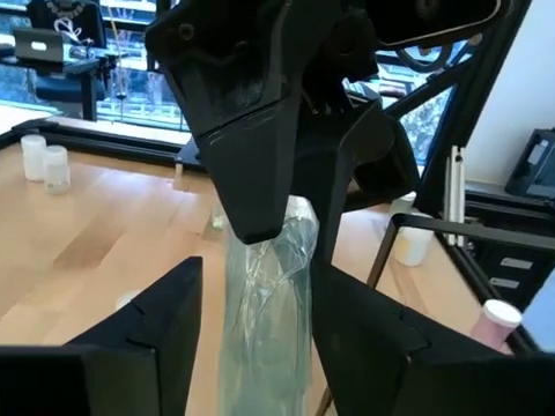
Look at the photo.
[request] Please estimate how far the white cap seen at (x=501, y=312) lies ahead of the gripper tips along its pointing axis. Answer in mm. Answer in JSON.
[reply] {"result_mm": 172}
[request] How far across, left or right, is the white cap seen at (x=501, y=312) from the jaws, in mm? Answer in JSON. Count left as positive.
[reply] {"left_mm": -226}
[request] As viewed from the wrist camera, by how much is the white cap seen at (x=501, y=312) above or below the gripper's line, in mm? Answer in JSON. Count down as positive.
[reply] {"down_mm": 133}
